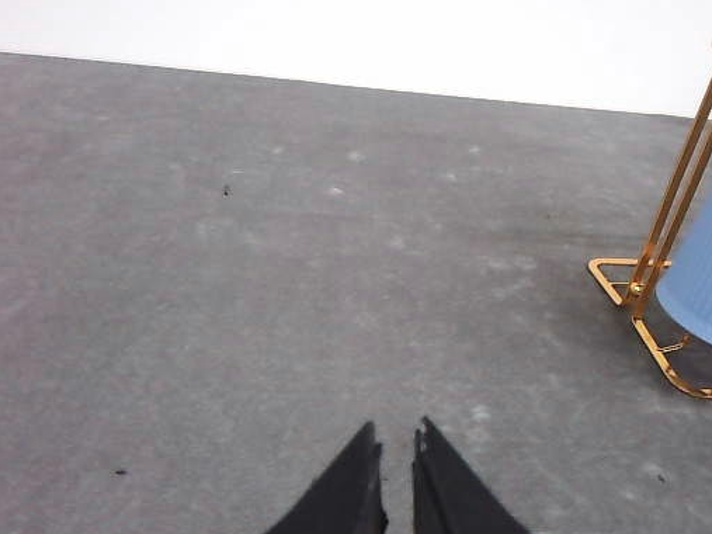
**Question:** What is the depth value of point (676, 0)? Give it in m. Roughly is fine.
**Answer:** In camera coordinates, point (676, 0) has a depth of 0.66m.

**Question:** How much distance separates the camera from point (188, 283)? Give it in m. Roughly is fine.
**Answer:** Point (188, 283) appears at a camera distance of 0.36m.

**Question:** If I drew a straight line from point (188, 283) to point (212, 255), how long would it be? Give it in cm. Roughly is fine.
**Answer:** The distance separating point (188, 283) and point (212, 255) is roughly 3cm.

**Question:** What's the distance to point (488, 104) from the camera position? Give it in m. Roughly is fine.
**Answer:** The z-distance from the camera to point (488, 104) is 0.70m.

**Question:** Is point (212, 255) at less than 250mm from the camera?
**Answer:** no

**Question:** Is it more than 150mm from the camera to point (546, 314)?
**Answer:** yes

